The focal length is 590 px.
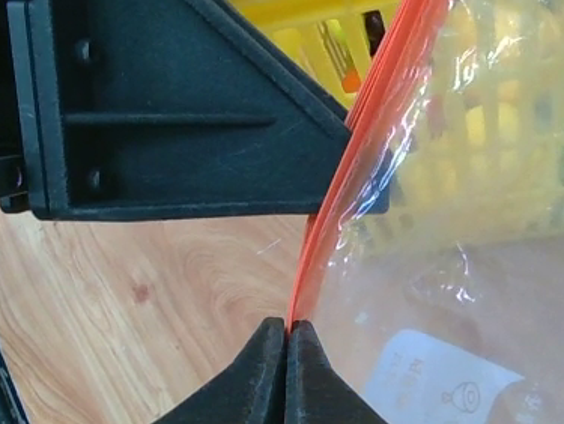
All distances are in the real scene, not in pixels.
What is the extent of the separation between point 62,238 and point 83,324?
0.096m

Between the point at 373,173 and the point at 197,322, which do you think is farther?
the point at 197,322

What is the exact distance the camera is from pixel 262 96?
144 mm

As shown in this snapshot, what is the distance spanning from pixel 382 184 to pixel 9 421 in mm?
383

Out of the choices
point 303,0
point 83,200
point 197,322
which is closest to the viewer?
point 83,200

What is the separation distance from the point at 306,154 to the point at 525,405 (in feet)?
0.783

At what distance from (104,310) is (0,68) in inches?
13.14

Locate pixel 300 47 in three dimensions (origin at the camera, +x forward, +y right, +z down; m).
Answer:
(0.223, 0.007, -0.061)

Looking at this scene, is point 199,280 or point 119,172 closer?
point 119,172

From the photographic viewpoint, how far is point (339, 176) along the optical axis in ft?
0.470

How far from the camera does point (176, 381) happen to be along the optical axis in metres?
0.394

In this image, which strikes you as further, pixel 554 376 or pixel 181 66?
pixel 554 376

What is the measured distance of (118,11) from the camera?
0.461ft

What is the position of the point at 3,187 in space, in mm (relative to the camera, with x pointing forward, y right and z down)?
(133, -62, -5)

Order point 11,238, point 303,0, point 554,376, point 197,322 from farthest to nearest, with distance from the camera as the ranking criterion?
point 11,238, point 197,322, point 554,376, point 303,0

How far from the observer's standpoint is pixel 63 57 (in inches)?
5.27

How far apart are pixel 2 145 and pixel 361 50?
12.8 cm

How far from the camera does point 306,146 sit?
14.5cm

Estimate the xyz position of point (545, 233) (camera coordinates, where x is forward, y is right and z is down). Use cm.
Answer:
(31.4, 14.5, 1.2)

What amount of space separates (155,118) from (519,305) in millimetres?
248

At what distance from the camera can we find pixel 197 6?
136mm

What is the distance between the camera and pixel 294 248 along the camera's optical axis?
42.7cm

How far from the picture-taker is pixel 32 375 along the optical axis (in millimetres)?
437
